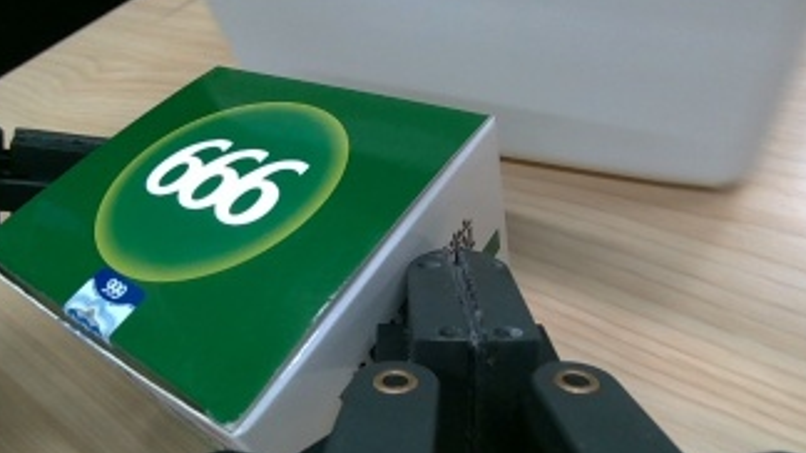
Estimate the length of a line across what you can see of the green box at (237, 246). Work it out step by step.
Real size ≈ 7.7 cm
Edges: (123, 367), (381, 97)
Size in the image = √((381 − 123)² + (367 − 97)²) = 373 px
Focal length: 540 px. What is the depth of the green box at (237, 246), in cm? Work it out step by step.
Distance = focal length × real size / size in the image = 540 × 7.7 / 373 = 11.1 cm
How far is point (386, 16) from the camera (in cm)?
18.4
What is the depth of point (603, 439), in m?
0.060
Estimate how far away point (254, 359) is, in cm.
8.7
